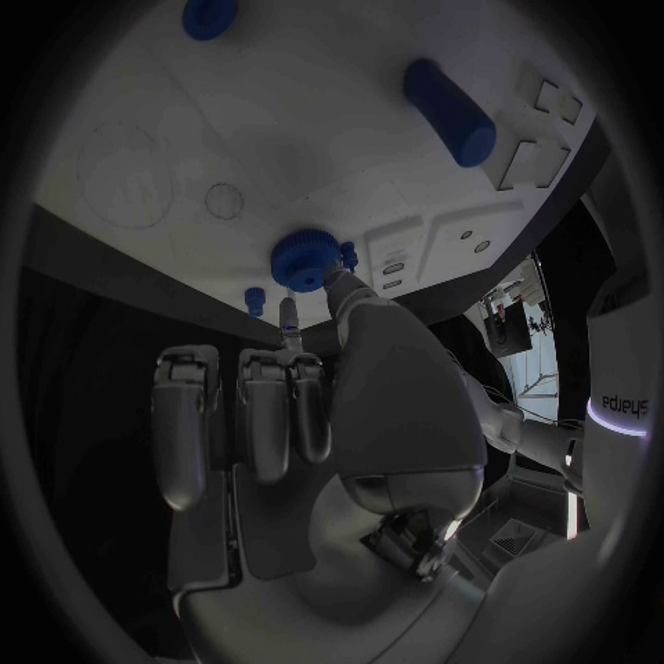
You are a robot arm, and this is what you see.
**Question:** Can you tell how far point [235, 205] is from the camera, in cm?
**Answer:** 10 centimetres.

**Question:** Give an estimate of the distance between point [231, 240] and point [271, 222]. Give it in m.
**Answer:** 0.03 metres.

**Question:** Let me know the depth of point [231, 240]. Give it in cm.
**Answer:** 12 centimetres.

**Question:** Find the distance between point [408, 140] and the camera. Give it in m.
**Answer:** 0.07 metres.

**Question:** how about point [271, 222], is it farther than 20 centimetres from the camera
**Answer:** Nope.

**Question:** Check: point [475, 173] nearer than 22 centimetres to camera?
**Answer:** Yep.

